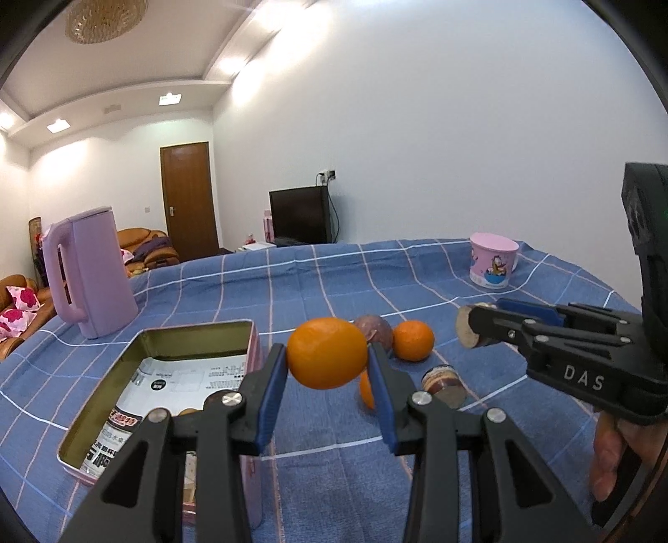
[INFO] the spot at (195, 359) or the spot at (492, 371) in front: spot at (492, 371)
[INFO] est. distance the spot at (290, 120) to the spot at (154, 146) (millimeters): 2851
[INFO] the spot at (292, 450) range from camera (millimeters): 157
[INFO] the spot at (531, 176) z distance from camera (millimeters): 720
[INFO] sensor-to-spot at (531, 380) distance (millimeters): 182
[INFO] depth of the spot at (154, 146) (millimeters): 2999
